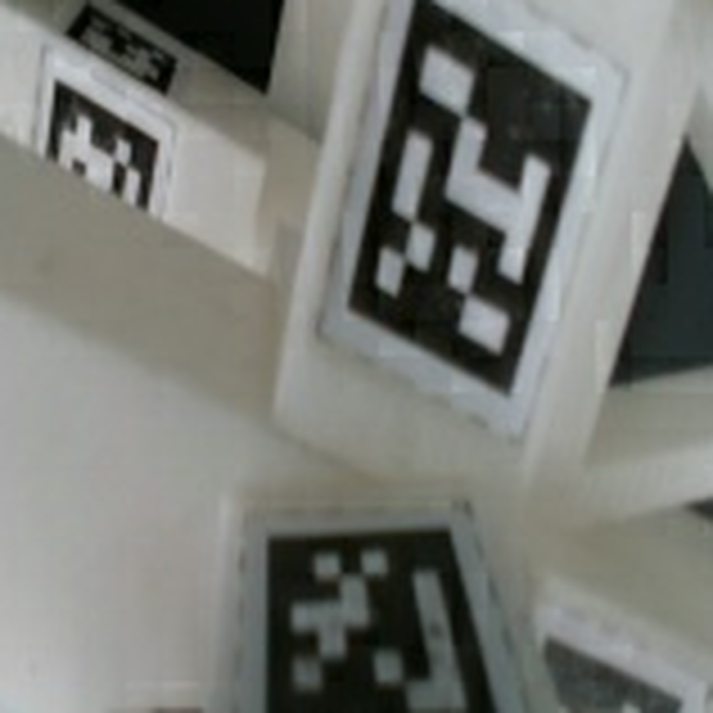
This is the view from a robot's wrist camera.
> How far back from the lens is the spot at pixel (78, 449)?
0.088 m
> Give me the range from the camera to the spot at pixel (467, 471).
0.086 m
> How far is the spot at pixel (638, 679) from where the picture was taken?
0.091 m
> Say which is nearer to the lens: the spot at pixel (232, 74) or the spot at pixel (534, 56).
The spot at pixel (534, 56)
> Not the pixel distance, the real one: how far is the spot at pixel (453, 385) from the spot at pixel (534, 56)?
0.022 m
